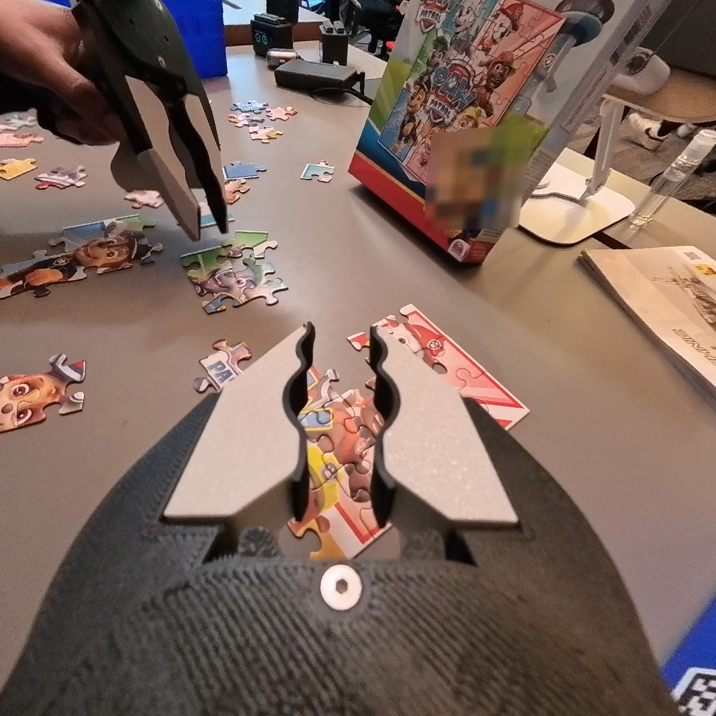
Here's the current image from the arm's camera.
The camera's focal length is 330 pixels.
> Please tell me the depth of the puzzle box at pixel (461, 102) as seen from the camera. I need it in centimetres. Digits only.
27.0
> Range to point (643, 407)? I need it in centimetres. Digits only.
23.9
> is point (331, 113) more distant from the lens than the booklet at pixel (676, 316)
Yep
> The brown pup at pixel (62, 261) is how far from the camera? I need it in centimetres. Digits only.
26.7
